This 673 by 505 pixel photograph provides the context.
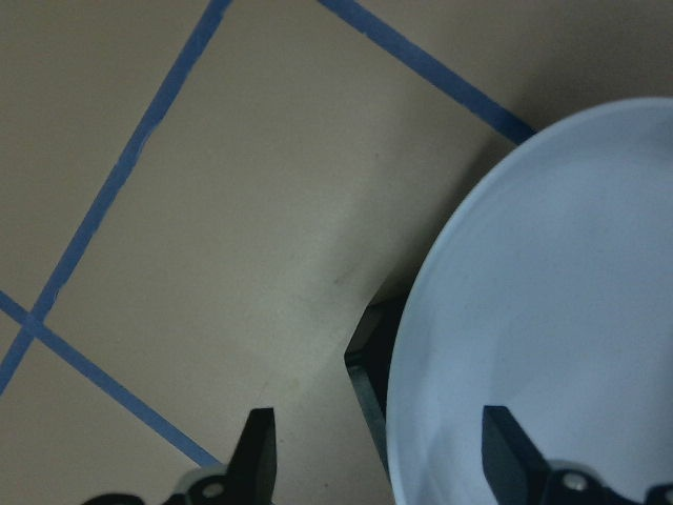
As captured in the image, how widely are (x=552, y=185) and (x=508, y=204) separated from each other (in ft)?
0.062

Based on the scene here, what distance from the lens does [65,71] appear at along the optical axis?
0.846 ft

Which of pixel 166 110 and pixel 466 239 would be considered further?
pixel 166 110

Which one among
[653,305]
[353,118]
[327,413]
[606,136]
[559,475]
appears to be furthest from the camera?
[327,413]

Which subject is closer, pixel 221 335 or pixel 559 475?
pixel 559 475

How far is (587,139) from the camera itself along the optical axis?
0.562 ft

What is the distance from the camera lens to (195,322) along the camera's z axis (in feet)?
0.890

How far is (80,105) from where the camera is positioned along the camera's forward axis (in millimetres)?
260

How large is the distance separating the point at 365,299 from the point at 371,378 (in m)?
0.081

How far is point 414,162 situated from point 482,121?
36 millimetres

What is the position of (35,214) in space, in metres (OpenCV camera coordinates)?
(-0.174, -0.021, 0.276)

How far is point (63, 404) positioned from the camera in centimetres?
29.0

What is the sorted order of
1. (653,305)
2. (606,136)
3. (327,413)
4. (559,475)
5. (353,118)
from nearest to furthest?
(559,475) < (606,136) < (653,305) < (353,118) < (327,413)

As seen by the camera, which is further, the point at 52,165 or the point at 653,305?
the point at 52,165

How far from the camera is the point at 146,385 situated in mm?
282

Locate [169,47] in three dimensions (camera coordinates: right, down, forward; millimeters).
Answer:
(-88, -102, 247)

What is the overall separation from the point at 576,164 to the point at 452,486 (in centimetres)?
13.4

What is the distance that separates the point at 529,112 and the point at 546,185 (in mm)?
54

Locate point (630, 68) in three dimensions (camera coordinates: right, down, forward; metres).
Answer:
(0.126, -0.080, 0.216)

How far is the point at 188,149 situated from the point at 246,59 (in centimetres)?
5.5

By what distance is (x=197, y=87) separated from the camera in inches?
9.78

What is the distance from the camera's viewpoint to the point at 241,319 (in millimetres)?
267

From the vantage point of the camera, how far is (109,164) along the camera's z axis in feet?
0.865
